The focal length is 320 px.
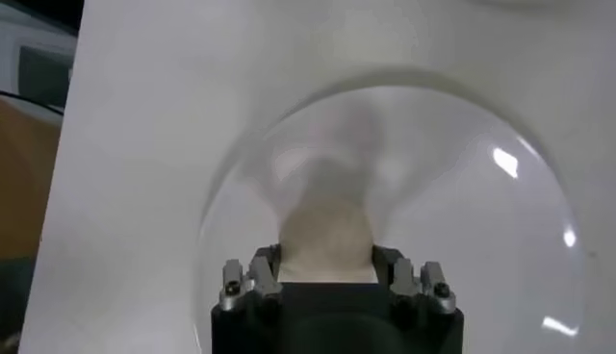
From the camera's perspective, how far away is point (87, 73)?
0.26 metres

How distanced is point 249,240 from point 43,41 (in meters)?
0.87

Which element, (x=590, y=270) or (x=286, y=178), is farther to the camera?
(x=590, y=270)

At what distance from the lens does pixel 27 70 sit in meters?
0.77

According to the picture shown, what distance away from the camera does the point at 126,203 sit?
10.13 inches

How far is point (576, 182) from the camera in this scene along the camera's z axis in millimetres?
282

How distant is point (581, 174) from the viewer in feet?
0.92

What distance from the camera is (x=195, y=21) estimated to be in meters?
0.26

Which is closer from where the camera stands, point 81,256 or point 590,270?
point 81,256

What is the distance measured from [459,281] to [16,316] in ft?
3.43

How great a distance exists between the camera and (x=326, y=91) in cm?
26.8

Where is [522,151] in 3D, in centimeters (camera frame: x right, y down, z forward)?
(16.8, -2.3, 25.3)

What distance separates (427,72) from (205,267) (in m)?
0.24

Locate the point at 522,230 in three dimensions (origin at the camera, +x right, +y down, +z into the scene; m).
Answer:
(0.177, 0.042, 0.266)

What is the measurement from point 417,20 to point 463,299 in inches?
9.48

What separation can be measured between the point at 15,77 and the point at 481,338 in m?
1.07

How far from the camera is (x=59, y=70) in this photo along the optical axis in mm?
781

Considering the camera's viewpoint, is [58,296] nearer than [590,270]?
Yes

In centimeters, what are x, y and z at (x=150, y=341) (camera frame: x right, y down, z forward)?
(-13.1, 13.1, 25.8)

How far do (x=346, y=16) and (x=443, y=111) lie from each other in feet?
0.37

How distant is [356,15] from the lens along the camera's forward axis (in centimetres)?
26.7
